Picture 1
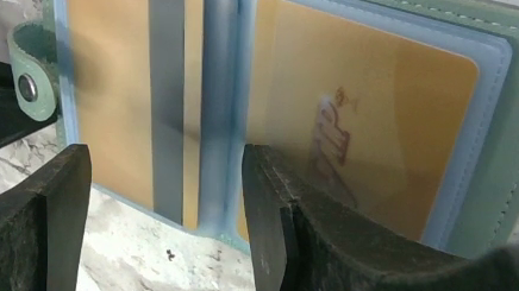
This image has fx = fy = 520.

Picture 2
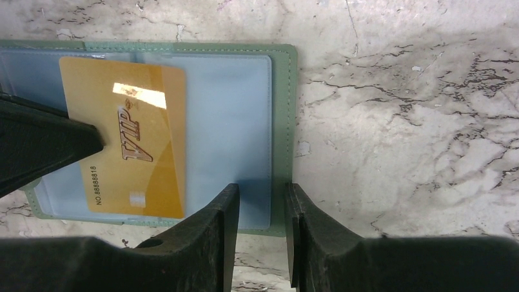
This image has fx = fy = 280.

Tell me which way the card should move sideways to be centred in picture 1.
right
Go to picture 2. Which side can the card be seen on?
left
